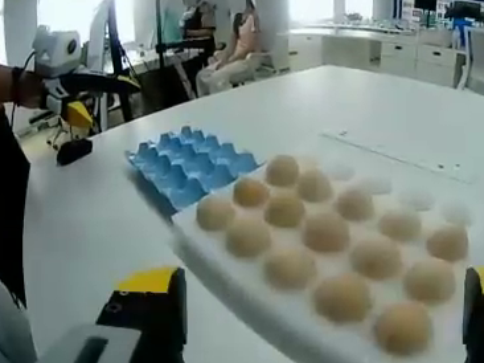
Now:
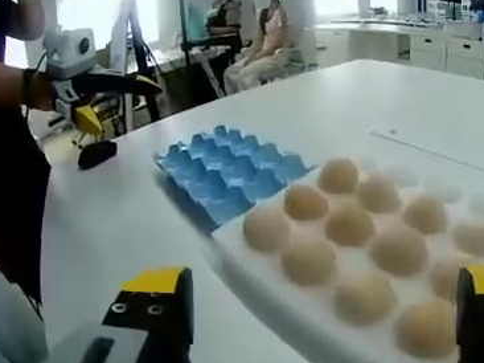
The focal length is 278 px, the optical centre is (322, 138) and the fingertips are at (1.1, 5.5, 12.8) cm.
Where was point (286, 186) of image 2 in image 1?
[237, 178]
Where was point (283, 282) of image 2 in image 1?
[227, 258]
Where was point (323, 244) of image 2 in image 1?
[261, 226]
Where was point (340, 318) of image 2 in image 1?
[274, 293]
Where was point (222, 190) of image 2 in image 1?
[183, 181]
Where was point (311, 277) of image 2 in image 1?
[249, 254]
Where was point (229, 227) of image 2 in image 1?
[186, 212]
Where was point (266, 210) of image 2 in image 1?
[217, 198]
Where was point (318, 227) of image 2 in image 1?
[258, 212]
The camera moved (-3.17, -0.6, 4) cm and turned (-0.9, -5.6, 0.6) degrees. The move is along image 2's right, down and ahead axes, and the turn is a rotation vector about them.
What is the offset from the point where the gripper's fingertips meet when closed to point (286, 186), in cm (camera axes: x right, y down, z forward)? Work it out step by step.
Match in image 1: (237, 178)
Lens distortion: too large to triangulate
Depth ≈ 30.7 cm
Right of the camera = (x − centre x) × depth ÷ focal length = (286 − 322) × 30.7 ÷ 278 = -4.0 cm
Down from the camera = (y − centre y) × depth ÷ focal length = (186 − 138) × 30.7 ÷ 278 = 5.3 cm
Offset = (right, down, depth) − fingertips = (-4.0, 5.3, 30.7) − (1.1, 5.5, 12.8) = (-5.1, -0.2, 17.9) cm
Between the fingers? no
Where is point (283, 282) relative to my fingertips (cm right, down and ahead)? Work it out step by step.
Match in image 1: (227, 258)
Lens distortion: large, but it mostly cancels out here
With the camera's turn undone = (227, 258) rotated by (0.9, 5.6, -0.6) degrees = (258, 250)
Parallax in y = 250 − 282 = -32 px
Pixels from centre = 250 − 138 = 112 px
Depth = (focal length × move down − pixels from centre × move ahead) ÷ parallax = (278 × (-0.6) − 112 × 4) ÷ (-32) = (-166.8 − 448) ÷ (-32) = -614.8 ÷ (-32) = 19.2 cm
Right of the camera ≈ -2.9 cm
Down from the camera ≈ 11.1 cm
Offset = (right, down, depth) − fingertips = (-2.9, 11.1, 19.2) − (1.1, 5.5, 12.8) = (-4.0, 5.6, 6.4) cm
Between the fingers? no
